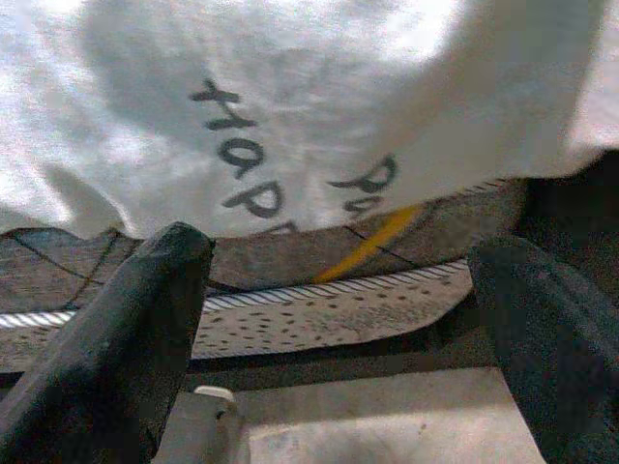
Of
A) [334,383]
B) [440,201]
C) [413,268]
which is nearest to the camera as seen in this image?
[440,201]

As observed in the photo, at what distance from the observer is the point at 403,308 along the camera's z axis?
0.297 m

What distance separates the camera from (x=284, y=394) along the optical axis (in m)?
0.523

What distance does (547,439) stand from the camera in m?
0.071

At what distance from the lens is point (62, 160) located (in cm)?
12.5

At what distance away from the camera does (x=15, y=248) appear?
185mm

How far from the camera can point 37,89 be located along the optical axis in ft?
0.349

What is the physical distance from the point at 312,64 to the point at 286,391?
0.496 m

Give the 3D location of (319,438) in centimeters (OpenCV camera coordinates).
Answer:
(1.2, 27.0, 51.0)

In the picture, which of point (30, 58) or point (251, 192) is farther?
point (251, 192)

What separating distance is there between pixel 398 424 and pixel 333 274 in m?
0.394

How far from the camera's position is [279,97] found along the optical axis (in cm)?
11.1

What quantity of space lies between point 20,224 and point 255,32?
125 mm

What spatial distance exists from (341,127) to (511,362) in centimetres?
7.3

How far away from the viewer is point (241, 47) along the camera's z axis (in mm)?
99

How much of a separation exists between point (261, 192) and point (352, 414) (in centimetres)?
46.6

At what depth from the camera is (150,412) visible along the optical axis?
6.8 cm

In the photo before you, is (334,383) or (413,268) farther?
(334,383)

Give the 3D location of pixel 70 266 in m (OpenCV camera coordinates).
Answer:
(-0.120, 0.018, 0.197)

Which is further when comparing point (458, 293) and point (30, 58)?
point (458, 293)

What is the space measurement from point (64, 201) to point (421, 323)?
11.47 inches

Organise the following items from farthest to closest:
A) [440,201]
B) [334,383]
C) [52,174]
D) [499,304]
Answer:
[334,383], [440,201], [52,174], [499,304]

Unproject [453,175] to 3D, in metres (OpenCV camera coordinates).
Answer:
(0.053, -0.020, 0.146)
